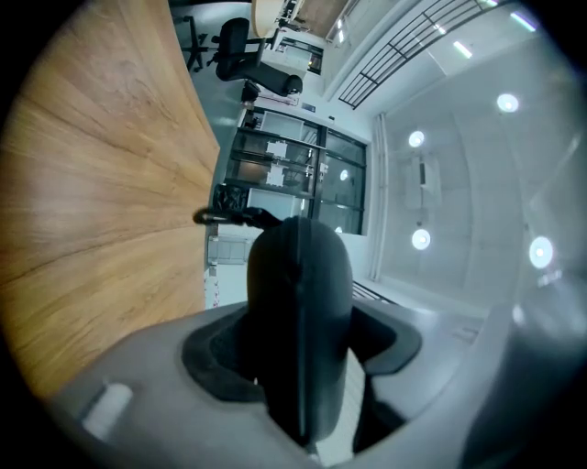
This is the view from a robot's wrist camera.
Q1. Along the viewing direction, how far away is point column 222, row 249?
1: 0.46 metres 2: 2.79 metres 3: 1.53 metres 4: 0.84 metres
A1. 2

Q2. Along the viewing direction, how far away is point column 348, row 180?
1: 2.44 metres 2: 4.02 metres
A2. 2

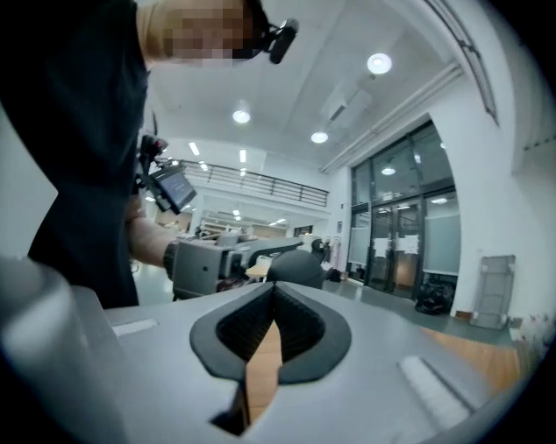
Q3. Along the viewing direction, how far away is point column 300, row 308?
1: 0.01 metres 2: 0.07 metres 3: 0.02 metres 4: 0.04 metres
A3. 2

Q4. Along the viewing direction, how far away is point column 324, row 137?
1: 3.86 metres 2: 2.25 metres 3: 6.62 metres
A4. 1

